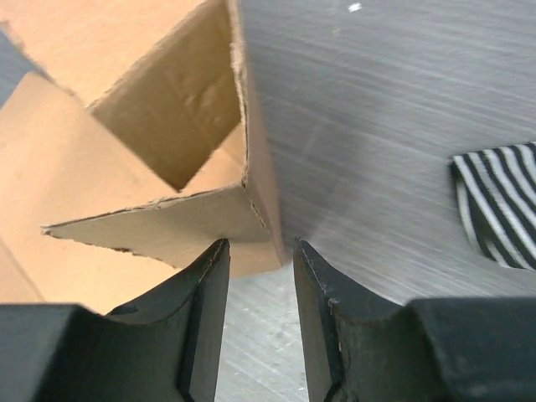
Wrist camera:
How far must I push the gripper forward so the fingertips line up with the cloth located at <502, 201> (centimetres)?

5.3 centimetres.

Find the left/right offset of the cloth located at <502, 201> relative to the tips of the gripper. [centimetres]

Right by 15.6 centimetres.

